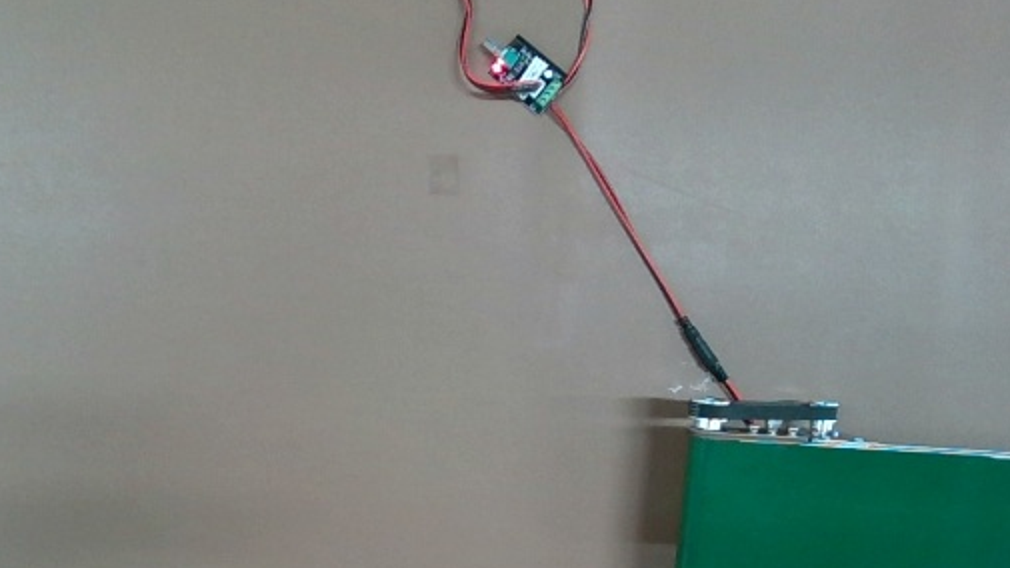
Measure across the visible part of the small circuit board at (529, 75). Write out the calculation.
True size ≈ 6.3 cm
Opposite edges: (490, 42), (555, 98)
Apparent size = √((555 − 490)² + (98 − 42)²) = 86 px
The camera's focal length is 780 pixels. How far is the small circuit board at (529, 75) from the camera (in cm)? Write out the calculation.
Distance from the camera = focal length × true size / apparent size = 780 × 6.3 / 86 = 57.1 cm
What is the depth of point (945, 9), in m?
0.577
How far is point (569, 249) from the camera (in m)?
0.590
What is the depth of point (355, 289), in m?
0.589
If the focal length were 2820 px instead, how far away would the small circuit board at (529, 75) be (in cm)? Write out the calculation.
Distance from the camera = focal length × true size / apparent size = 2820 × 6.3 / 86 = 206.6 cm
